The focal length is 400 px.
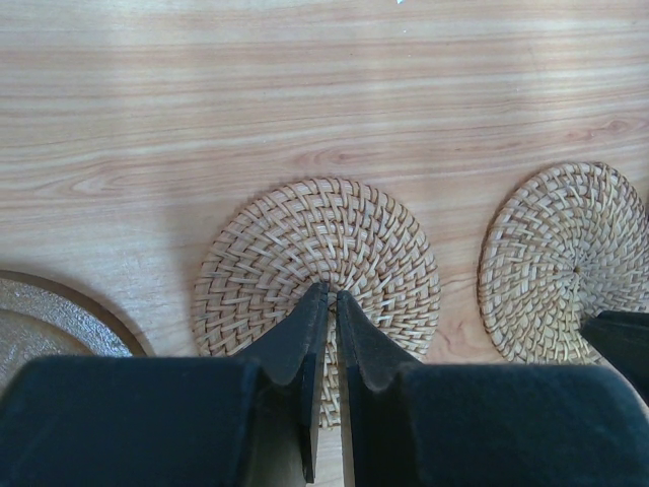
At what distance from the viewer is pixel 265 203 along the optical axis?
5.77 inches

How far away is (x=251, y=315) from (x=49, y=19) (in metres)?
0.115

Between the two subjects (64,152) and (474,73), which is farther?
(474,73)

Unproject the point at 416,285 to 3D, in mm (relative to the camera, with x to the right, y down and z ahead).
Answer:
(36, 16, 166)

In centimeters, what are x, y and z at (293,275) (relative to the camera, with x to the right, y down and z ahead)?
(-1.4, 1.1, 15.1)

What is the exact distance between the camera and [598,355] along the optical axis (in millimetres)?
202

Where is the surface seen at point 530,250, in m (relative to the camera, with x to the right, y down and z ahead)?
(0.092, 0.001, 0.181)

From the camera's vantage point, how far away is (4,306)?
118 mm

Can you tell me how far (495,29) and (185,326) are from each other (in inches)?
6.90

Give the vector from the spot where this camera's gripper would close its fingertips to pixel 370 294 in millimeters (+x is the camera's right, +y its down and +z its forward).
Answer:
(17, 1, 10)

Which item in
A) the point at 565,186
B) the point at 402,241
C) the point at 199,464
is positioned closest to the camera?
the point at 199,464

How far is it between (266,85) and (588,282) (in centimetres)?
17.5

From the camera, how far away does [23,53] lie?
0.121 metres

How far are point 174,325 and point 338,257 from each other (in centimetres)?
6.5

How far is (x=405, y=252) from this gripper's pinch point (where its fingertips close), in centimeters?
3.8

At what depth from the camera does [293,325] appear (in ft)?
0.334

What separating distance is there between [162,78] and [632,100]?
21.7 centimetres

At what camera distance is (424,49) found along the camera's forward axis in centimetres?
15.9

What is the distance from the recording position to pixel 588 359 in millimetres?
202

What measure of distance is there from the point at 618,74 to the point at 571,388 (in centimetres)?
22.0

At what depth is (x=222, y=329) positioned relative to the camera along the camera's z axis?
0.146 metres

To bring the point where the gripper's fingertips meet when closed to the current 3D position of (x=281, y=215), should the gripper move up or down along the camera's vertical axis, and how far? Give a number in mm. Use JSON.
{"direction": "up", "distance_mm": 30}

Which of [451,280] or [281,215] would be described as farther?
[451,280]

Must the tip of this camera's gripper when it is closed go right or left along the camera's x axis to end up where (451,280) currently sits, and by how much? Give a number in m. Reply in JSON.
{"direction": "right", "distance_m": 0.054}

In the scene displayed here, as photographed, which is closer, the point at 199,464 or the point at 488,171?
the point at 199,464

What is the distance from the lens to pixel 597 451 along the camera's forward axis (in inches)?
1.16

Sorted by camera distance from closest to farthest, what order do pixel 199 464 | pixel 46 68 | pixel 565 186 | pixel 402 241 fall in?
1. pixel 199 464
2. pixel 46 68
3. pixel 402 241
4. pixel 565 186
